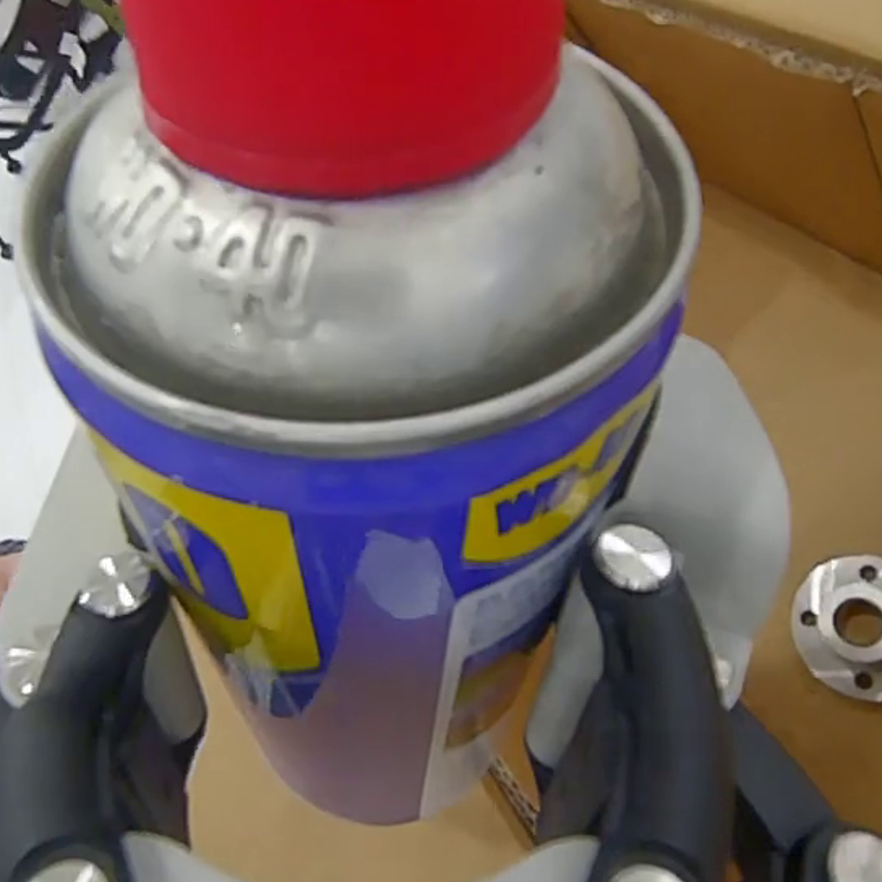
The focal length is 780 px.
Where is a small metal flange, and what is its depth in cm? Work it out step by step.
Location: (866, 628)
Opposite edges: (871, 555), (871, 704)
Size in the image = 704 − 555 = 149 px
Real size ≈ 5.9 cm
Distance from the camera = focal length × real size ÷ size in the image = 780 × 5.9 ÷ 149 = 30.9 cm
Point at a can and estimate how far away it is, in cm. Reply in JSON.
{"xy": [352, 373], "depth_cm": 6.1}
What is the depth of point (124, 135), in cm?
6.7
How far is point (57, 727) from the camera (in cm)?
7.3
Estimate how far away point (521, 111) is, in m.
0.060
